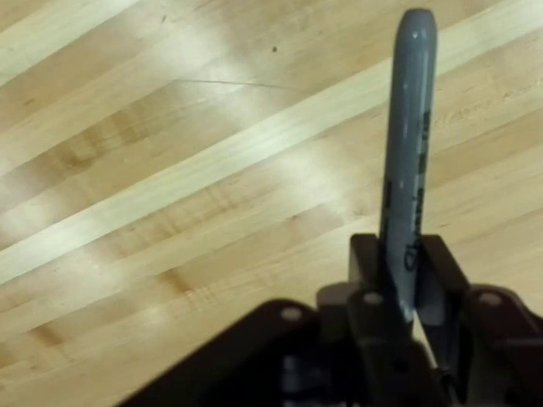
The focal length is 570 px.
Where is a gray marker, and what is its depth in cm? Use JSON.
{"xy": [415, 49], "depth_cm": 14.5}
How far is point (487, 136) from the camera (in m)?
0.38
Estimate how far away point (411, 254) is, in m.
0.15
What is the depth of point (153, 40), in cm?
35.0
